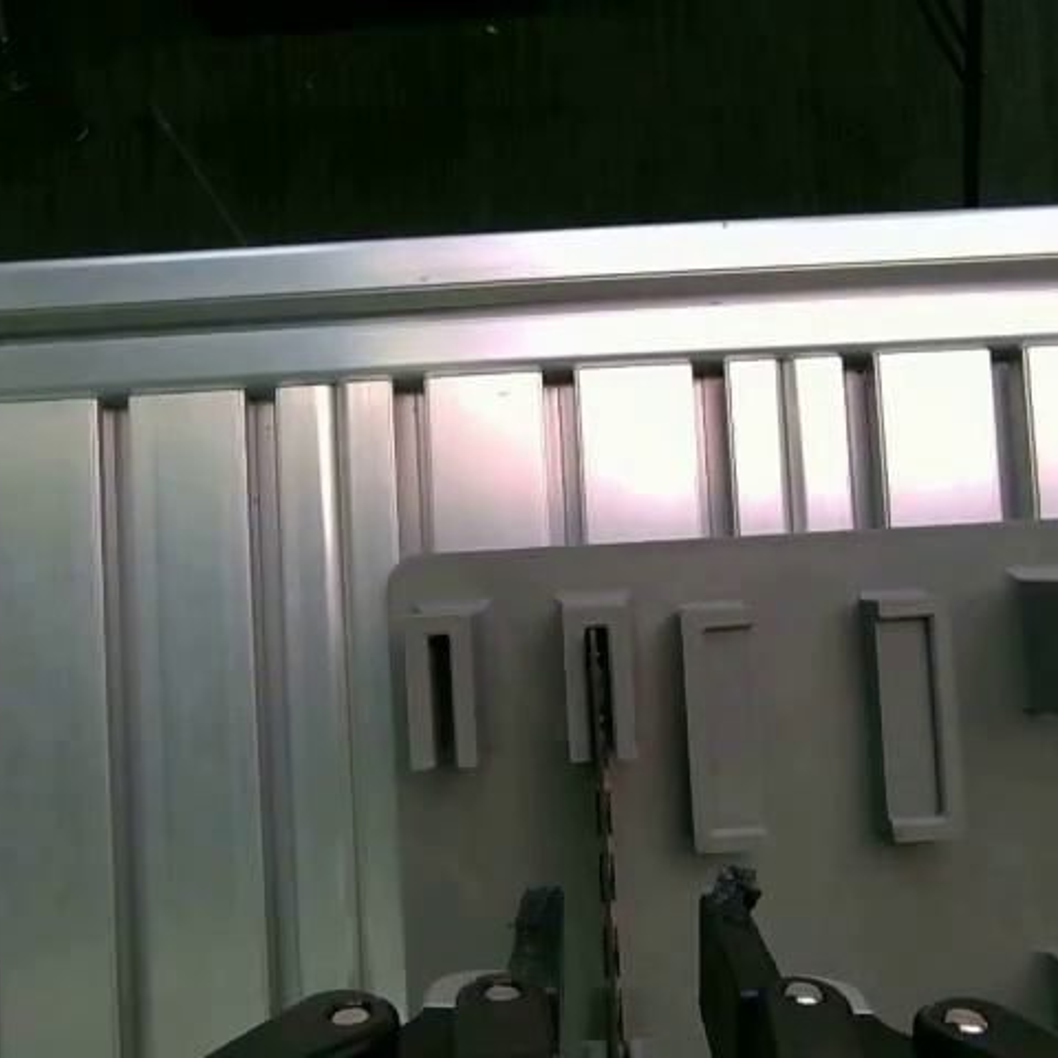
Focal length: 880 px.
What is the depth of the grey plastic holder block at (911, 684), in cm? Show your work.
Actual size ≈ 6.0 cm
Edge pixels: (904, 593), (923, 841)
Size in pixels = √((923 − 904)² + (841 − 593)²) = 249 px
Depth = focal length × actual size ÷ size in pixels = 880 × 6.0 ÷ 249 = 21.2 cm
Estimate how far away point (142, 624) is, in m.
0.228
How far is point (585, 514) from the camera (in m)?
0.229
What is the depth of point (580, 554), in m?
0.222
